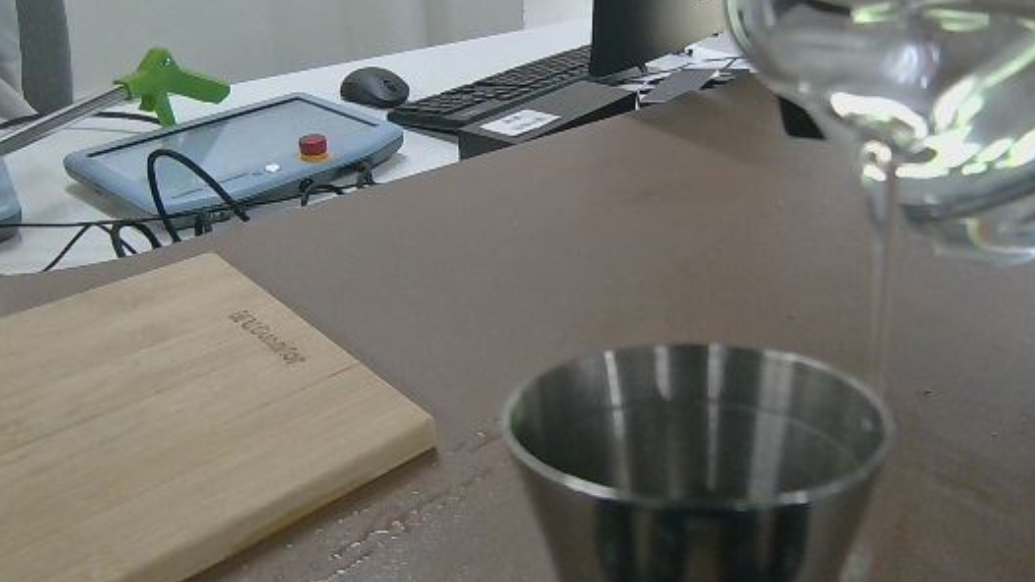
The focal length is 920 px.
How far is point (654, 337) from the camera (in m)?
0.526
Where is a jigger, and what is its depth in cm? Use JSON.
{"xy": [697, 474], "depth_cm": 13.2}
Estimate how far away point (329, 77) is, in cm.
134.8
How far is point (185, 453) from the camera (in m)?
0.399
